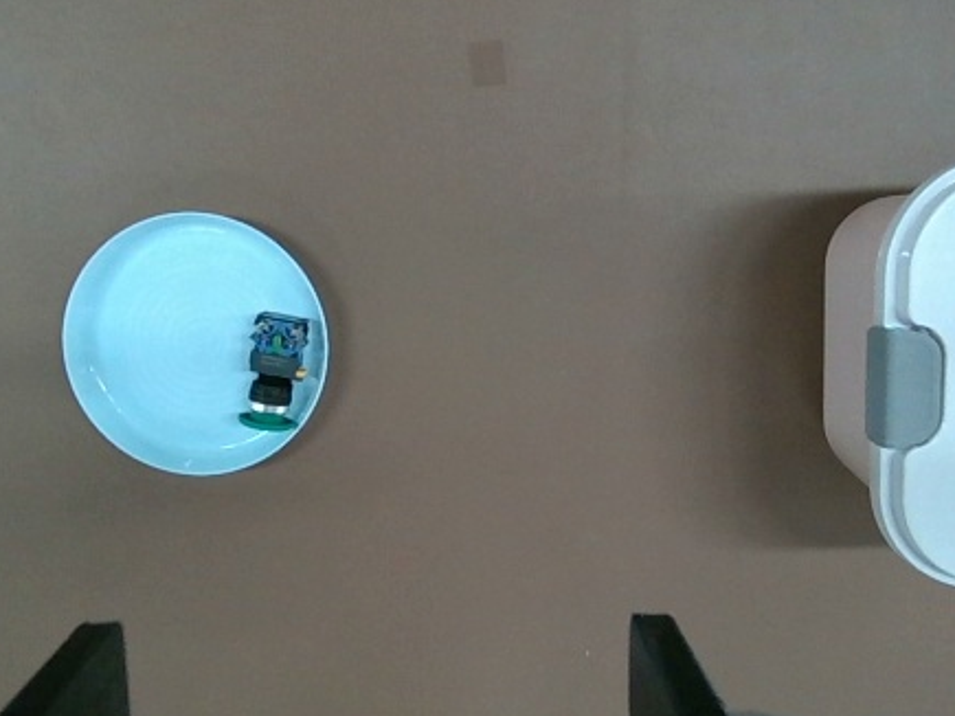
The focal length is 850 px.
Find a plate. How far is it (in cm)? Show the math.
Pixel: (163, 306)
Endpoints: (100, 248), (291, 439)
Span in the image = sqrt((291 - 100)**2 + (439 - 248)**2) = 270 px
True span ~ 18.6 cm
Depth = focal length * true span / span in the image = 850 * 18.6 / 270 = 58.6 cm
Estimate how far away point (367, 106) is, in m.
0.579
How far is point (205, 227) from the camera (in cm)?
58.7
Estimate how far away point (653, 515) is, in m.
0.615
